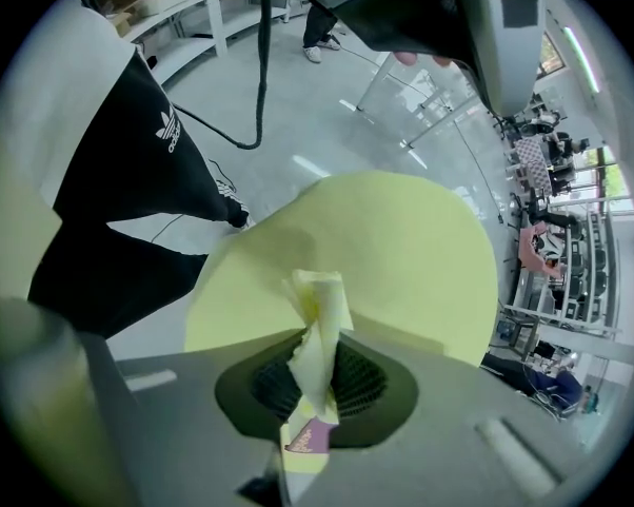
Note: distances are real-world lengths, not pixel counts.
Q: What's the distance between the spot at pixel (316, 150) and the spot at pixel (448, 246)? Reply in plain English.
A: I'd say 94.2 centimetres.
Q: What is the depth value of the spot at pixel (401, 335)? Reply in plain English.
A: Looks like 17.7 centimetres.
Q: Estimate how far from the lens the spot at pixel (316, 150) is. Reply in plain English.
A: Close to 86.9 centimetres.
Q: From this vantage point, how far off is the spot at pixel (228, 176)? Reply in plain English.
A: The depth is 77.2 centimetres.
Q: Please give distance of the spot at pixel (468, 261) from the spot at pixel (435, 154). Reply in plain English.
A: I'd say 151.1 centimetres.
Q: Depth to the spot at pixel (448, 246), please. Reply in plain English.
A: 19.1 centimetres, roughly.
Q: How far off is the spot at pixel (468, 261) from whoever took this picture? Reply in plain English.
A: Close to 19.7 centimetres.
